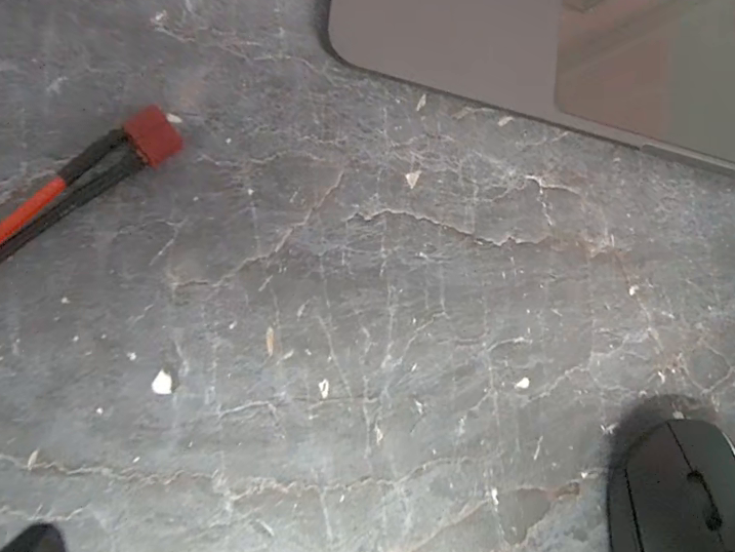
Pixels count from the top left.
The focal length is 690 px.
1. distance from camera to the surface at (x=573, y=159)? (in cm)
around 24.7 cm
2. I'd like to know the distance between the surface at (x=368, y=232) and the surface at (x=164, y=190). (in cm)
around 6.2 cm
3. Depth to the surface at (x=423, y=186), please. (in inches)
around 8.8 in
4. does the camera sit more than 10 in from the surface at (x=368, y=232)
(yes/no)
no
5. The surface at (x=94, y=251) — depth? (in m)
around 0.186 m
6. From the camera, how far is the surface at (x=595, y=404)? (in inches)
around 9.8 in
